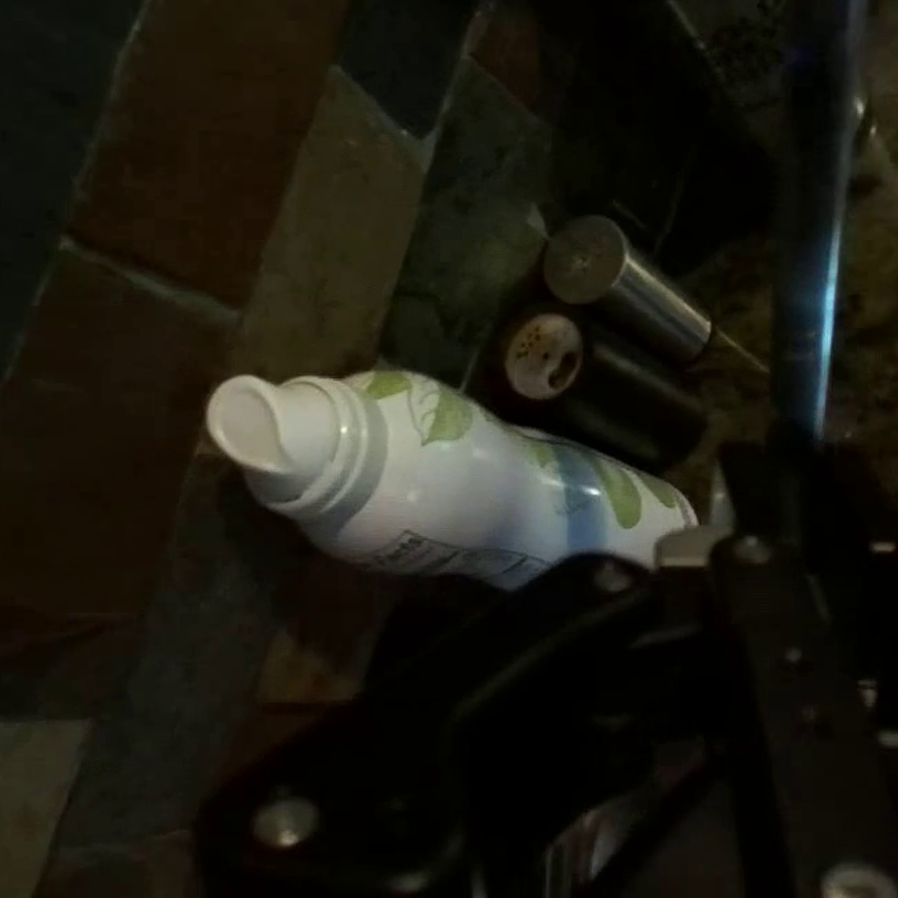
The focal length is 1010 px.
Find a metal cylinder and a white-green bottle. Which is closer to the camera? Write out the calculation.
Metal cylinder: pixel (602, 276), depth ≈ 33.7 cm
White-green bottle: pixel (425, 491), depth ≈ 24.1 cm
Compare the depths: 24.1 < 33.7
Closer: white-green bottle
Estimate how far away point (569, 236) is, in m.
0.35
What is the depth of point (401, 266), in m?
0.29
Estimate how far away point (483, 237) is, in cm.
32.2
